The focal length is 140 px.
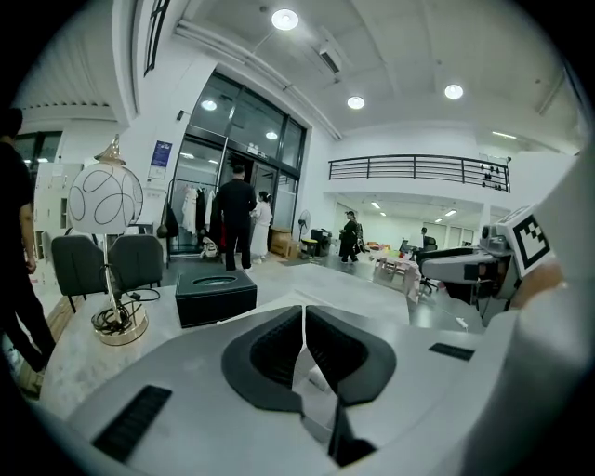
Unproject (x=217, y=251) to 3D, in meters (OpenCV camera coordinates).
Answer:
(-1.593, 0.253, 2.473)

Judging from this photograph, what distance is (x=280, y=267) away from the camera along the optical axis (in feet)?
9.623

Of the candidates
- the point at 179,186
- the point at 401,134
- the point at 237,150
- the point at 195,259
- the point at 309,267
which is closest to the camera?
the point at 309,267

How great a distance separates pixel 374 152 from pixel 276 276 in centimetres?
534.7

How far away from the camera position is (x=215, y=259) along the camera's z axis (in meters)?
2.659

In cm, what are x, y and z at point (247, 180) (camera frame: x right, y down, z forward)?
(-129.4, -142.4, 322.4)

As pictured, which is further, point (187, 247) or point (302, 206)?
point (302, 206)

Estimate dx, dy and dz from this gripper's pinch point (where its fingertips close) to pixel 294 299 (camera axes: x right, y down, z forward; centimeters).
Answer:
(-2.4, 11.1, 24.7)

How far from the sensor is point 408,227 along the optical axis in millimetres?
5815

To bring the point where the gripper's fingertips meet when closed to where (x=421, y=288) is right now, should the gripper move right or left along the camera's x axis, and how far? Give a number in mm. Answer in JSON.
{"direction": "right", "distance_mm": 2716}

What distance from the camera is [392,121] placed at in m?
3.390

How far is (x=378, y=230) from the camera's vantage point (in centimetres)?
665.2

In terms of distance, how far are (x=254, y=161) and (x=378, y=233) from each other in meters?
6.438

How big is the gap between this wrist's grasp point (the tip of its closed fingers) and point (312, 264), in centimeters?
86.2

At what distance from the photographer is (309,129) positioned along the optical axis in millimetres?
4248

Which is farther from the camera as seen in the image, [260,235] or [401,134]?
[401,134]

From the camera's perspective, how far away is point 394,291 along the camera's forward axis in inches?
24.54

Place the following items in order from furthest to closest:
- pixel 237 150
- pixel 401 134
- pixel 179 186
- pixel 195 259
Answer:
pixel 401 134 → pixel 237 150 → pixel 195 259 → pixel 179 186

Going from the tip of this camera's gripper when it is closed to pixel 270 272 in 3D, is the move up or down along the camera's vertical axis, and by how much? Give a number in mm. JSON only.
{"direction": "down", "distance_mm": 124}

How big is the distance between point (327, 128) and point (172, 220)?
5.489 metres

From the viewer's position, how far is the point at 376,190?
13.197 feet

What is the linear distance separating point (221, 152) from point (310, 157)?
9.357 feet

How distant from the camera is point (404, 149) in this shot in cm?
343.4

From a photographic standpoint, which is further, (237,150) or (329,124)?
(329,124)

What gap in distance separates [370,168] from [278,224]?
3602mm

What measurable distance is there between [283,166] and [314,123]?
220.2 centimetres

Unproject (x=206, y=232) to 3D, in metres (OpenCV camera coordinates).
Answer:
(-1.797, -0.105, 2.429)
